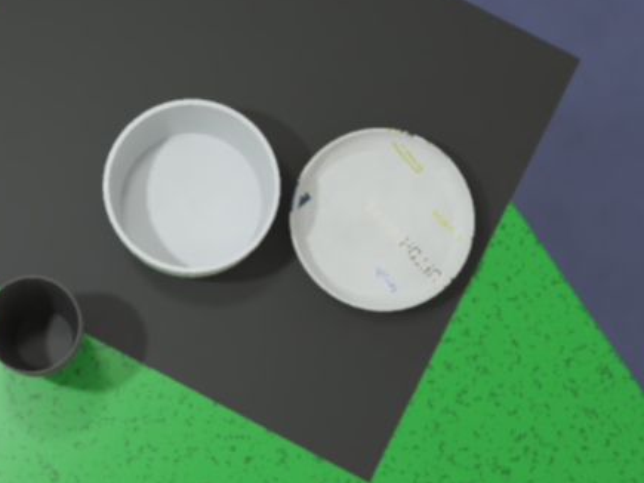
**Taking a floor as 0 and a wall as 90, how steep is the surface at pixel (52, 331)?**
0 degrees

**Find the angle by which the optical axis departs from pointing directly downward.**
11 degrees

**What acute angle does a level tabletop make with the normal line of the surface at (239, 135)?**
6 degrees

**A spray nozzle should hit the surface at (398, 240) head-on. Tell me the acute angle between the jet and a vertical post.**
0 degrees

